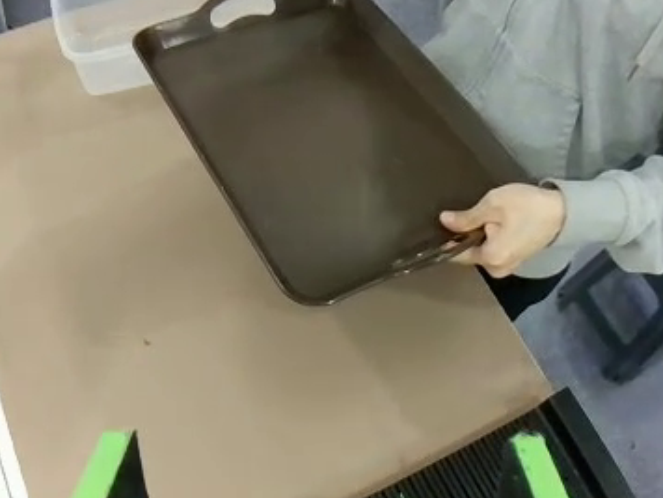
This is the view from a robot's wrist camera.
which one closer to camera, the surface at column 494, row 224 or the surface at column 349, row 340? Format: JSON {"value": "surface at column 494, row 224"}
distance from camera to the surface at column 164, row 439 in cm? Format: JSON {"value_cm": 68.3}
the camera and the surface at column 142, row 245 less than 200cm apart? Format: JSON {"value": true}
